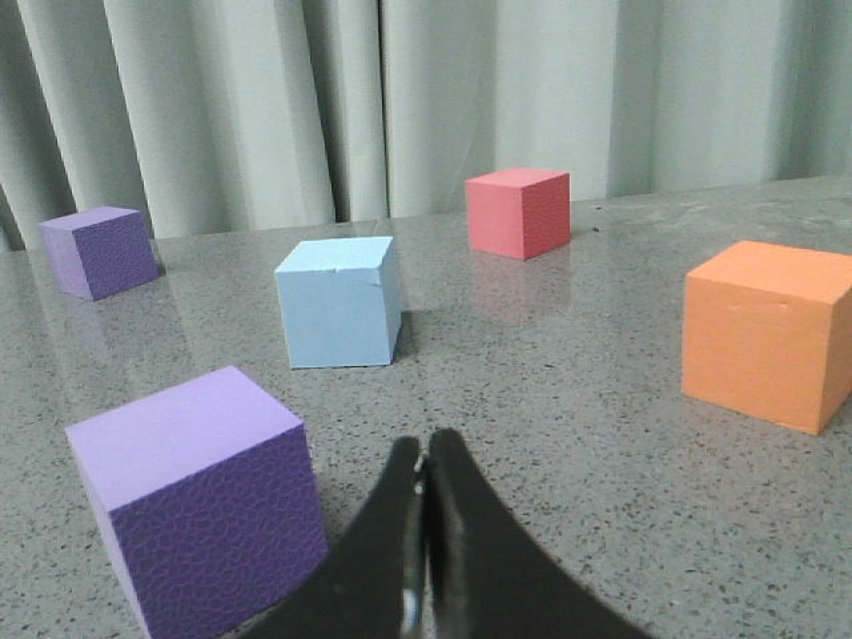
If I poke the left side of the red textured cube near (519, 207), as seen in the image, does it move closer to the orange cube near (767, 306)? Format: JSON
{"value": "yes"}
Suppose this picture is shown in an ordinary, unmirrored preview. Does the purple cube near (196, 473) appear on the right or left side of the red textured cube near (519, 207)? Format: JSON
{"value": "left"}
Moving at the same steady speed straight from the camera, which could the gripper reach last, the red textured cube near (519, 207) or the purple cube near (196, 473)? Format: JSON
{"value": "the red textured cube"}
Would someone who claims the purple cube near (196, 473) lies right of the image centre be mistaken? Format: JSON
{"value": "yes"}
To line up the gripper with the orange cube near (767, 306), which way, left or right, should the orange cube near (767, 306) be moved in the camera's view? Format: JSON
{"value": "left"}
Someone says the orange cube near (767, 306) is farther from the camera than the red textured cube near (519, 207). Are they right? Format: JSON
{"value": "no"}
